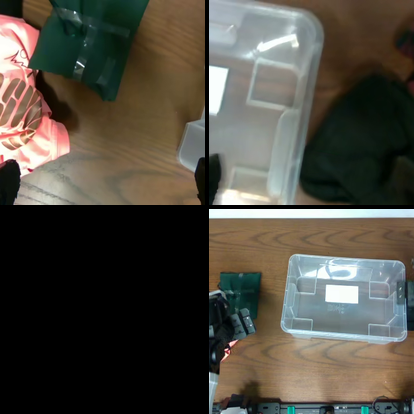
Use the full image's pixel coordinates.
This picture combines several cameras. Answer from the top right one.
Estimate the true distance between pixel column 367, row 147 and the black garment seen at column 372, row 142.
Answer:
About 0.4 inches
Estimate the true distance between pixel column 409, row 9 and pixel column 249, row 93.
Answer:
About 12.6 inches
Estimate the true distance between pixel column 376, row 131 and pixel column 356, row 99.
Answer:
About 2.0 inches
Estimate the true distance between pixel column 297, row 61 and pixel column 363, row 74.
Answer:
About 4.4 inches
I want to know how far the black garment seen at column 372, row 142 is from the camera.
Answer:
About 9.9 inches
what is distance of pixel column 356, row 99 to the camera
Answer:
About 10.4 inches
